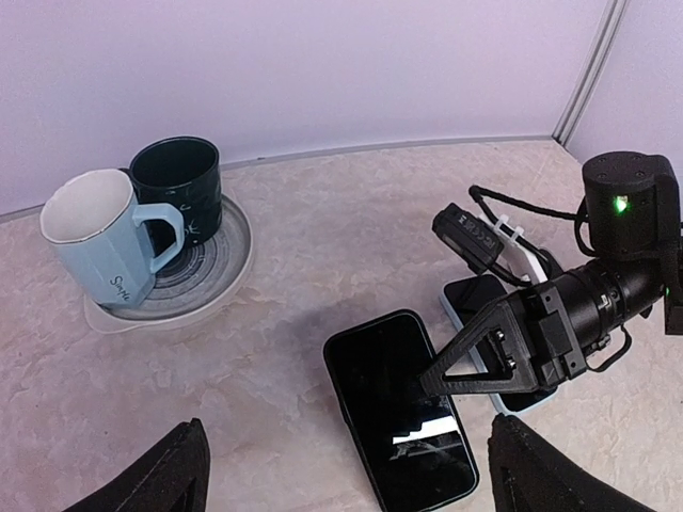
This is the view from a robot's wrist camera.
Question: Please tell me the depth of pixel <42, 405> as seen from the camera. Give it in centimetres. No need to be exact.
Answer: 24 cm from the camera.

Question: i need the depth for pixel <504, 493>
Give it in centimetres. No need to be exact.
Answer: Looks like 8 cm.

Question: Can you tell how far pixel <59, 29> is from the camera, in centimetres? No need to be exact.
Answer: Estimated at 28 cm.

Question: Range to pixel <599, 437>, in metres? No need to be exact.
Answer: 0.28 m.

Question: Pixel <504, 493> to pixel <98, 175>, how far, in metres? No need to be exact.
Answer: Approximately 0.33 m.

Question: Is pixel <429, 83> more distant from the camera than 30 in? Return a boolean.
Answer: false

